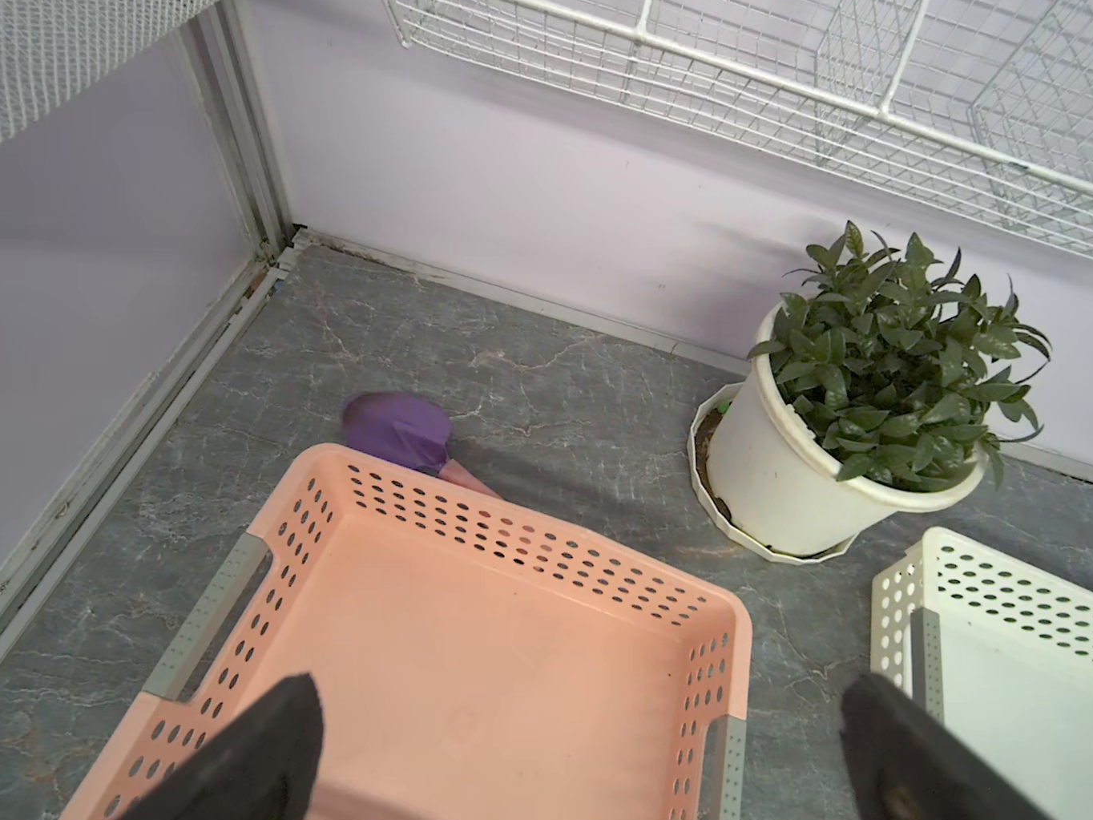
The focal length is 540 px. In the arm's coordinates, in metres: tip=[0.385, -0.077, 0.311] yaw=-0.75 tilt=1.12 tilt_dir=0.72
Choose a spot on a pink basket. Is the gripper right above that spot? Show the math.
Pink basket: at (502, 529)
Going straight down, the gripper lands at: (470, 797)
Offset right in the picture ≈ 0.004 m
Offset up in the picture ≈ 0.136 m
Picture right, in the arm's axes = (cos(yaw), sin(yaw)) = (cos(-0.75), sin(-0.75)) = (0.732, -0.682)
Picture up, in the arm's axes = (-sin(yaw), cos(yaw)) = (0.682, 0.732)
Move = offset right · picture right + offset up · picture up = 0.004 · (0.732, -0.682) + 0.136 · (0.682, 0.732) = (0.096, 0.097) m
Target = tip + move = (0.385, -0.077) + (0.096, 0.097) = (0.481, 0.020) m
Length of the move = √(0.096² + 0.097²) = 0.136 m
Lined up (within 0.02 m)? 0.136 ≥ 0.02, so no
